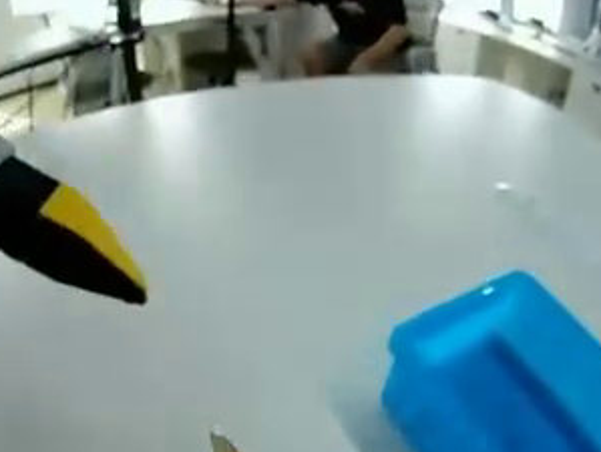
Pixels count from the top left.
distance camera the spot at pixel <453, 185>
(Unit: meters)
0.460 m
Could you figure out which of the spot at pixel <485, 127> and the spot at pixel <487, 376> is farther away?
the spot at pixel <485, 127>
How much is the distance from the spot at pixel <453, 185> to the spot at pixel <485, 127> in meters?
0.271 m
